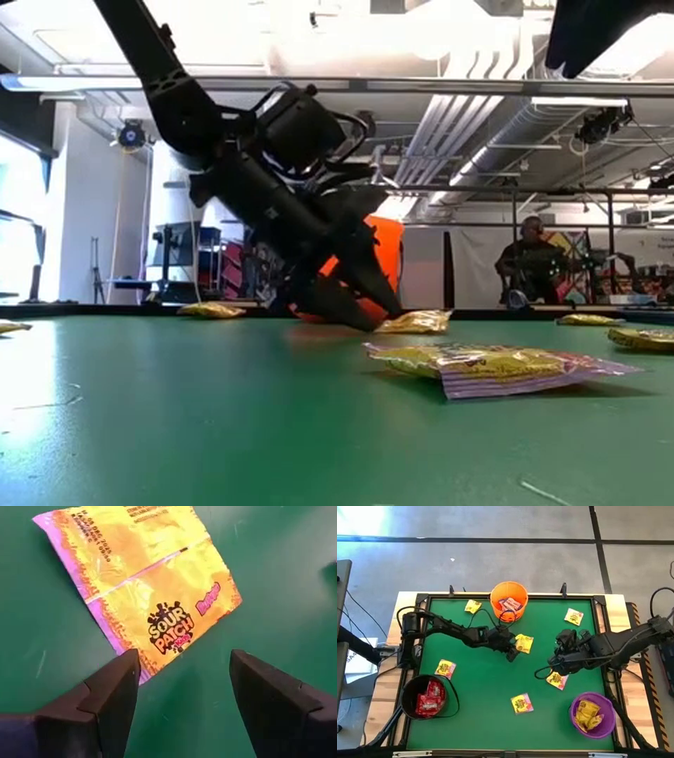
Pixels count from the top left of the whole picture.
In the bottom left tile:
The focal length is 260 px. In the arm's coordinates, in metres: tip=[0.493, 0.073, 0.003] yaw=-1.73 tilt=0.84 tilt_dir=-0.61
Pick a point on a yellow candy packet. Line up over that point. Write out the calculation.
Yellow candy packet: pixel (147, 577)
Going straight down, the gripper lands at: (175, 667)
Offset right in the picture ≈ -0.019 m
Offset up in the picture ≈ 0.038 m
Picture right, in the arm's axes = (cos(yaw), sin(yaw)) = (cos(-1.73), sin(-1.73)) = (-0.159, -0.987)
Picture up, in the arm's axes = (-sin(yaw), cos(yaw)) = (0.987, -0.159)
Move = offset right · picture right + offset up · picture up = -0.019 · (-0.159, -0.987) + 0.038 · (0.987, -0.159) = (0.041, 0.013) m
Target = tip + move = (0.493, 0.073) + (0.041, 0.013) = (0.534, 0.086) m
Distance to move = √(0.041² + 0.013²) = 0.043 m
Lined up before moving (within 0.02 m)? 0.043 ≥ 0.02, so no
